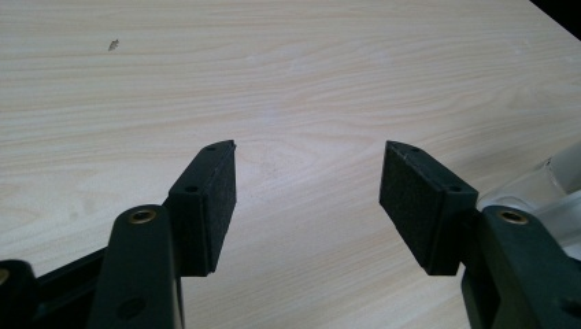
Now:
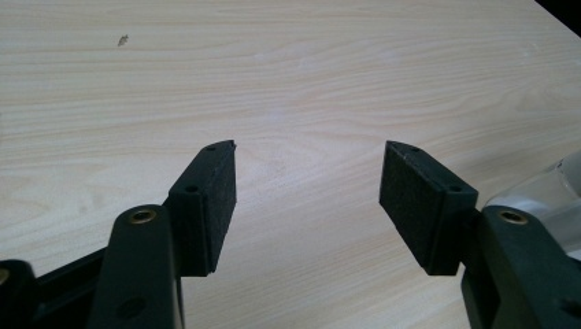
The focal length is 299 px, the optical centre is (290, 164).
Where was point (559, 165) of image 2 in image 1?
[548, 162]
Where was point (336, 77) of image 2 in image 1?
[328, 78]
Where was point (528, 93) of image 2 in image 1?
[520, 91]
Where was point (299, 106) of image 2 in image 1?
[291, 107]
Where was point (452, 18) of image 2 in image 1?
[444, 17]
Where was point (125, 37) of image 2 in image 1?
[115, 42]
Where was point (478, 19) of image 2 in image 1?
[470, 18]
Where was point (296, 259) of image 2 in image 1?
[288, 261]
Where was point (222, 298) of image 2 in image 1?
[214, 301]
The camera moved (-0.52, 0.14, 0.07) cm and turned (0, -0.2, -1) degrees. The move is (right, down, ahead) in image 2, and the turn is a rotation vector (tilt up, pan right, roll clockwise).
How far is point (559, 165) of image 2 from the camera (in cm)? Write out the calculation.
Same point in image 1: (548, 162)
Lens distortion: small
With the camera's turn undone = (548, 162) rotated by (0, 0.2, 1) degrees = (550, 167)
Disparity in x = 550 − 559 = -9 px, too small to triangulate
Depth ≈ 19.0 cm
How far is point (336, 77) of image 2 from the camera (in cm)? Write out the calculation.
Same point in image 1: (328, 78)
Lens distortion: small
With the camera's turn undone = (328, 78) rotated by (0, 0.2, 1) degrees = (331, 79)
Disparity in x = 331 − 336 = -5 px, too small to triangulate
Depth ≈ 29.0 cm
